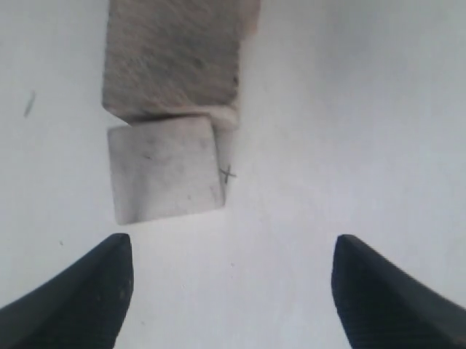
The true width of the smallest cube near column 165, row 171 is 4.0 cm.
